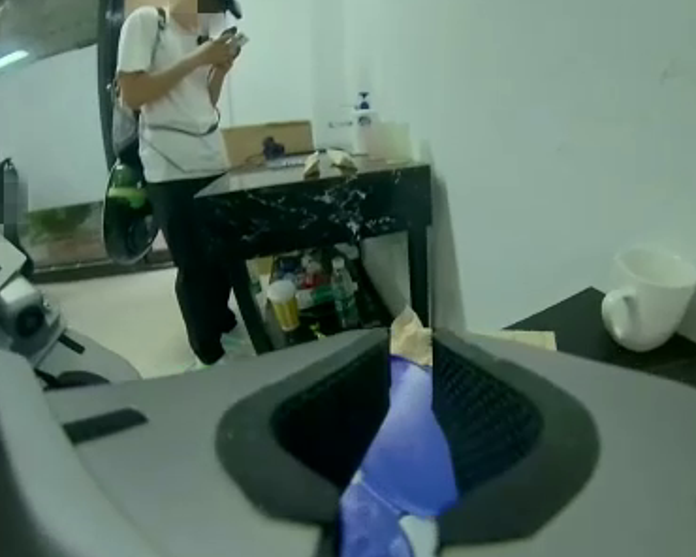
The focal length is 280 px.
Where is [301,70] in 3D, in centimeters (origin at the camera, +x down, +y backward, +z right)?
(-119.0, -139.9, -33.0)

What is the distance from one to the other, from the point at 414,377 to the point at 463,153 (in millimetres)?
458

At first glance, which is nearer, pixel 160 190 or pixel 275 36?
pixel 160 190

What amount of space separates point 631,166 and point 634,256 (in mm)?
97

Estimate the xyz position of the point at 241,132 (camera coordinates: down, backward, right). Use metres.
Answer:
(-0.807, -1.509, -0.657)

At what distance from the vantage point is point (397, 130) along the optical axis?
0.616 meters

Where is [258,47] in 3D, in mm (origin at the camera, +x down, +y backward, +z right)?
(-1293, -1320, -604)

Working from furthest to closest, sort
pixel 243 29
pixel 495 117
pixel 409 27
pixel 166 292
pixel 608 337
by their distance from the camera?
pixel 166 292 → pixel 243 29 → pixel 409 27 → pixel 495 117 → pixel 608 337

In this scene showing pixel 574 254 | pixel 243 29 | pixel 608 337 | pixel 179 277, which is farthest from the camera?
pixel 243 29

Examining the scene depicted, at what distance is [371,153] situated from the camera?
0.745 metres

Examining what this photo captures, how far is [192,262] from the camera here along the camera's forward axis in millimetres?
1052

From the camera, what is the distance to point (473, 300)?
0.591m

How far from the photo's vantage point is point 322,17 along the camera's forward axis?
43.10 inches

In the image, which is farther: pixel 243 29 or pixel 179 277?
pixel 243 29

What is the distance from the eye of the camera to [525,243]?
0.381 meters

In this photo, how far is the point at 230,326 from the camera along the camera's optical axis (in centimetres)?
130.7

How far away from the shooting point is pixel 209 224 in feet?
1.840

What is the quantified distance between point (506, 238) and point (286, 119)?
1559mm

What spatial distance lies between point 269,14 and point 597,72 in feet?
6.068

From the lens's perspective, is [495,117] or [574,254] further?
[495,117]

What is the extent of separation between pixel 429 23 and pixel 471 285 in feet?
1.973

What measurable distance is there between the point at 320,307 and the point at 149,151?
0.798 m

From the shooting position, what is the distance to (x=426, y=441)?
0.153 meters
